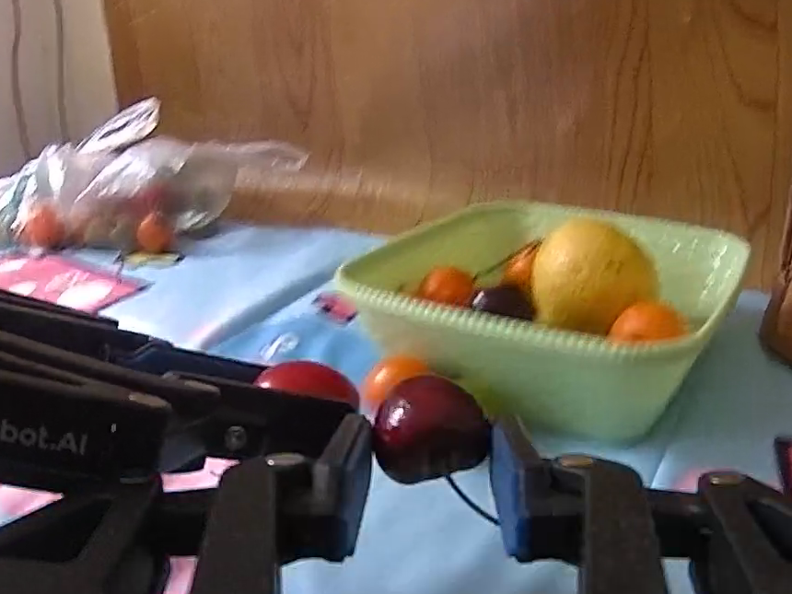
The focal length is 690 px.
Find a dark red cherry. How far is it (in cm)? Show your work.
Position in the image: (431, 429)
Edge pixels: (415, 378), (443, 476)
Size in the image = √((443 − 415)² + (476 − 378)²) = 102 px
Real size ≈ 2.2 cm
Distance = focal length × real size / size in the image = 690 × 2.2 / 102 = 14.9 cm
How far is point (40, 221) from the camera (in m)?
0.52
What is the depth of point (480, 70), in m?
0.49
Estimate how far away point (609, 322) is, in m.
0.31
